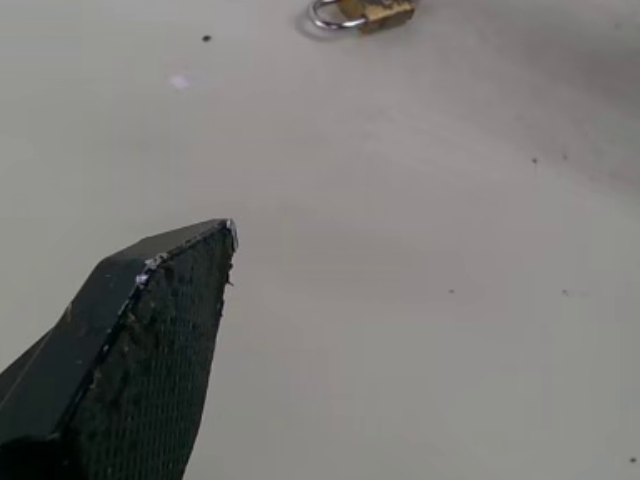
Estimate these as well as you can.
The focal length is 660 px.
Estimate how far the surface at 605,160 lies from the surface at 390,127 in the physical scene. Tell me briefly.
0.078 meters or so.
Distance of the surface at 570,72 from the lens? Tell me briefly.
Approximately 0.247 meters.
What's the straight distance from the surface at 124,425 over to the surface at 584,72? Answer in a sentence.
I get 0.234 meters.
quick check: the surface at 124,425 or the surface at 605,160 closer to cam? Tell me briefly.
Closer: the surface at 124,425
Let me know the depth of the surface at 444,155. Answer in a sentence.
It's 0.212 meters away.
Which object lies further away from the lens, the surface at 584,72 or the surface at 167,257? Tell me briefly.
Farther: the surface at 584,72
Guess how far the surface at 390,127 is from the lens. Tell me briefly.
Maybe 0.217 meters.
